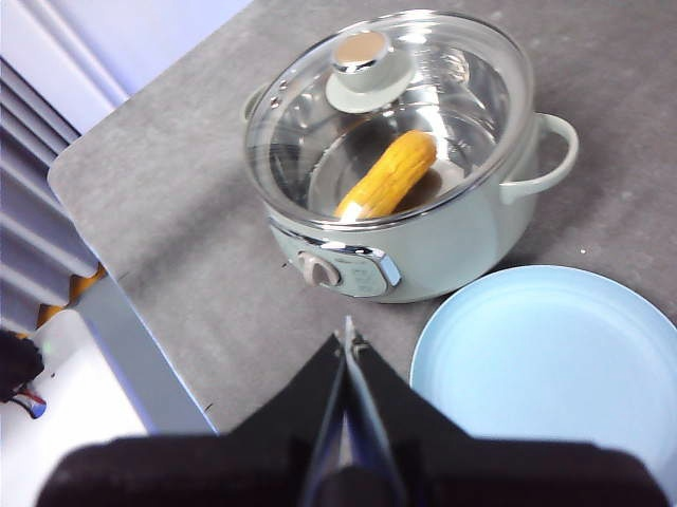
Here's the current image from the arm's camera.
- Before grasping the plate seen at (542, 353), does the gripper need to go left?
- no
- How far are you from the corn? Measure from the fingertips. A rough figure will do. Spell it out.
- twelve inches
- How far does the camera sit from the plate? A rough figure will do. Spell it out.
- fifteen inches
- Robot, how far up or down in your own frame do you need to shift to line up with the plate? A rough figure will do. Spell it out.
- down by five inches
